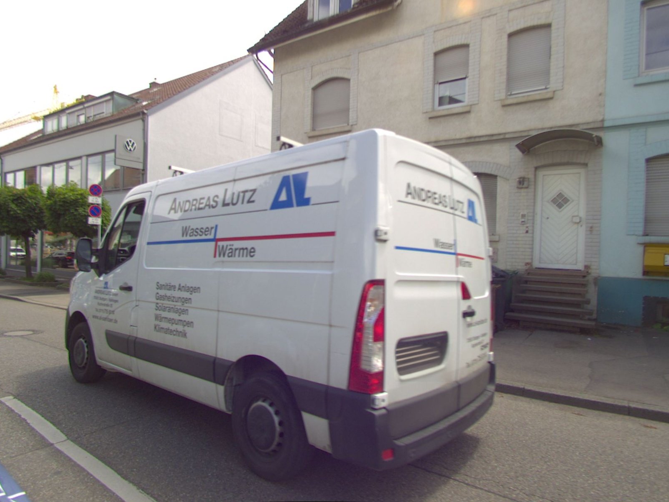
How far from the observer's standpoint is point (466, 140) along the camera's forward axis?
2.03 metres

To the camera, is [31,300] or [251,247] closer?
[251,247]

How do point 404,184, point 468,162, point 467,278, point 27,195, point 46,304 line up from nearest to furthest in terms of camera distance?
point 467,278 → point 468,162 → point 404,184 → point 46,304 → point 27,195

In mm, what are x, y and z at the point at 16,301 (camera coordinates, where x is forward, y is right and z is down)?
(12056, -9517, 1481)

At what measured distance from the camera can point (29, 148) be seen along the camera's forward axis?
78.7 feet

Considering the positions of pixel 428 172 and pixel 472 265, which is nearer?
pixel 472 265

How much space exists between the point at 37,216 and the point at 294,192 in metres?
19.3

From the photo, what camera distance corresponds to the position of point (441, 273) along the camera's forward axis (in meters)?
2.03

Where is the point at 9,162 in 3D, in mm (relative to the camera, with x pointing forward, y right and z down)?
(25585, -20660, -5439)

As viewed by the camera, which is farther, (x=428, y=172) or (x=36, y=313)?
(x=36, y=313)

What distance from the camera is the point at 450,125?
7.03 ft

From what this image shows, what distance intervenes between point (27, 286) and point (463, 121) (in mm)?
19058

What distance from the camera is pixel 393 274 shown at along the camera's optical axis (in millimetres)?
2200

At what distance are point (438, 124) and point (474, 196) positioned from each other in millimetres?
438

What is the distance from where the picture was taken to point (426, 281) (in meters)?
2.05

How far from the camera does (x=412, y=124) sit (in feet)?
7.50

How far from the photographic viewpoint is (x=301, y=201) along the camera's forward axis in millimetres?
2709

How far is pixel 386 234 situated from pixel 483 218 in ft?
1.67

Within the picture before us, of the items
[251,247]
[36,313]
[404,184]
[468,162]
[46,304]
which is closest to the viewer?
[468,162]

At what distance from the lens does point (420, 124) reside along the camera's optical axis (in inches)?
88.8

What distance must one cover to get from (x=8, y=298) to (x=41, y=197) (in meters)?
6.11

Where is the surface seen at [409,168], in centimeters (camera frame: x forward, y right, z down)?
(225, 40, -43)

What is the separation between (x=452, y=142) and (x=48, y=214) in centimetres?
2032
